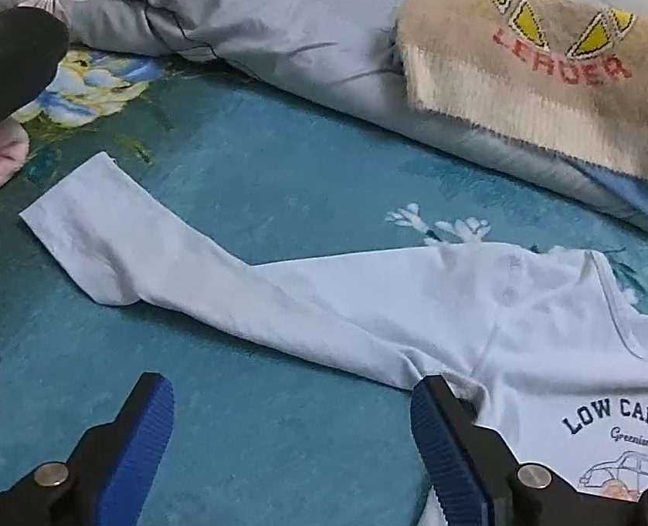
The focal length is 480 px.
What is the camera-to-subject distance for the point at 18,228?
0.980 feet

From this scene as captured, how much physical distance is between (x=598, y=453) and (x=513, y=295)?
135mm

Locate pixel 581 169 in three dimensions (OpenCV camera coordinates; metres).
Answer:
(0.251, -0.088, 0.404)

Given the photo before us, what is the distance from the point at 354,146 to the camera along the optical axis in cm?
41.9

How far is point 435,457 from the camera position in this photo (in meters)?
0.10

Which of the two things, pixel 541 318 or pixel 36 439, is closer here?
pixel 36 439

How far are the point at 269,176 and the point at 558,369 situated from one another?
267 millimetres

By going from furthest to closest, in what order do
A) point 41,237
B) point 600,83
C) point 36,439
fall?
1. point 600,83
2. point 41,237
3. point 36,439

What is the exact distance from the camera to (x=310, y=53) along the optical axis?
0.41 m

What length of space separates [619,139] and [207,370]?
1.395ft

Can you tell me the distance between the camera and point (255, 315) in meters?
0.29

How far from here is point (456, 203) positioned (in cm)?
39.7

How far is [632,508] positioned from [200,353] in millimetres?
243

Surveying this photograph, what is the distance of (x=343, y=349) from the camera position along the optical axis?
0.929 ft

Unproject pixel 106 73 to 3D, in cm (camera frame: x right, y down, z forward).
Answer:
(-22.7, -20.1, 43.5)

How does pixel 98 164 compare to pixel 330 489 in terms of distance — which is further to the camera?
pixel 98 164

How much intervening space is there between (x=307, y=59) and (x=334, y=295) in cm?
23.3

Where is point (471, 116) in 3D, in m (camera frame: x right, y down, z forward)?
(0.136, -0.132, 0.402)

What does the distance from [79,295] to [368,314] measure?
0.622 ft

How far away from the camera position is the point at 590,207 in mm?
429

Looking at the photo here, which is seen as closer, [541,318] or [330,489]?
[330,489]

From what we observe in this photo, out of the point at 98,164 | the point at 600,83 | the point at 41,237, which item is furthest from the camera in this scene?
the point at 600,83

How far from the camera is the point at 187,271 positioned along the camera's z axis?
29.4cm
